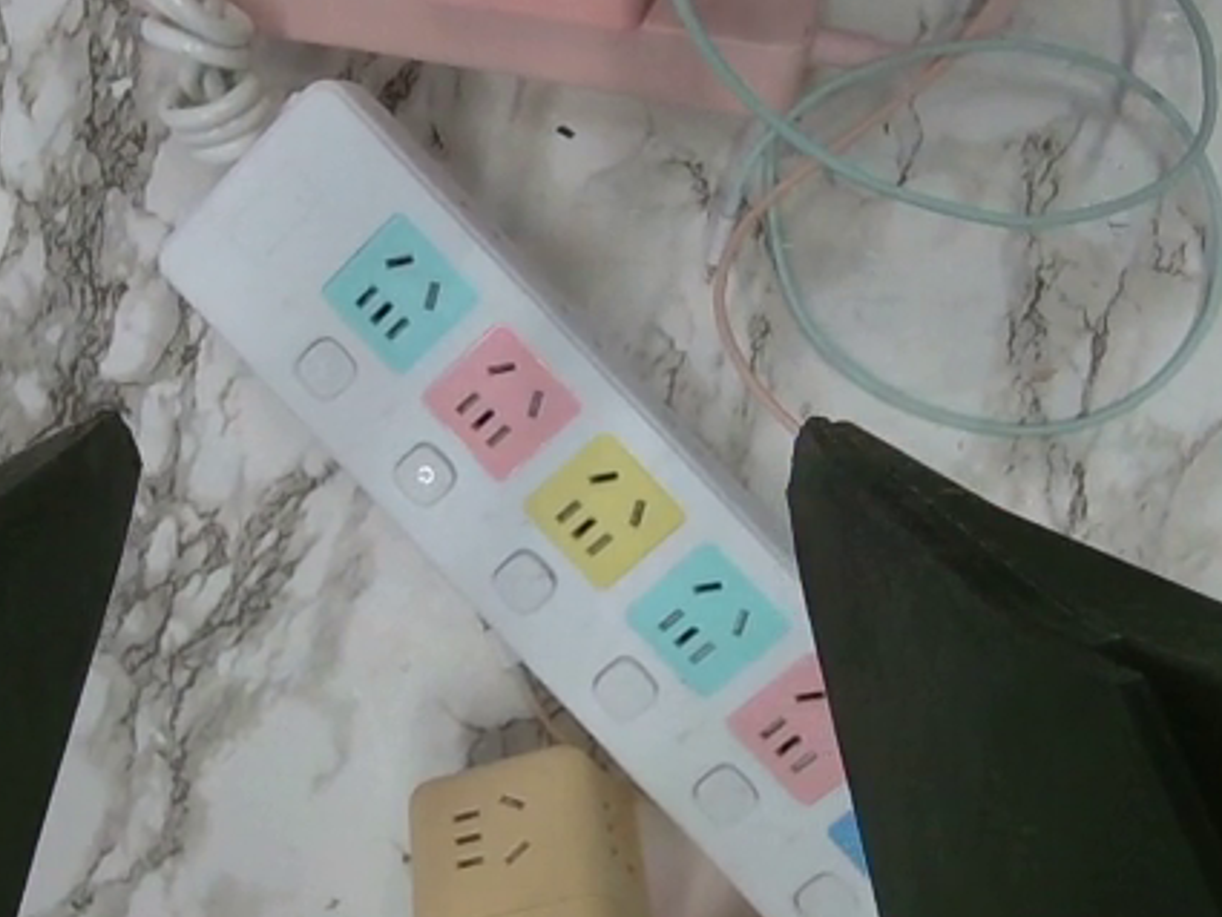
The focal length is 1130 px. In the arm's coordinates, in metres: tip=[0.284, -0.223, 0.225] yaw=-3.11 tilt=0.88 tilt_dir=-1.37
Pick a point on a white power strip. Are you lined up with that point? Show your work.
White power strip: pixel (599, 538)
Where the gripper would land if it went straight down: (618, 368)
Error right in the image ≈ -0.007 m
Error up in the image ≈ -0.048 m
Image right, in the arm's axes = (cos(yaw), sin(yaw)) = (cos(-3.11), sin(-3.11)) = (-1.000, -0.032)
Image up, in the arm's axes = (-sin(yaw), cos(yaw)) = (0.032, -1.000)
Move = error right × image right + error up × image up = -0.007 × (-1.000, -0.032) + (-0.048) × (0.032, -1.000) = (0.005, 0.048) m
Goal = tip + move = (0.284, -0.223) + (0.005, 0.048) = (0.289, -0.175) m
Distance to move = √(0.005² + 0.048²) = 0.048 m
Lined up (within 0.02 m)? 0.048 ≥ 0.02, so no
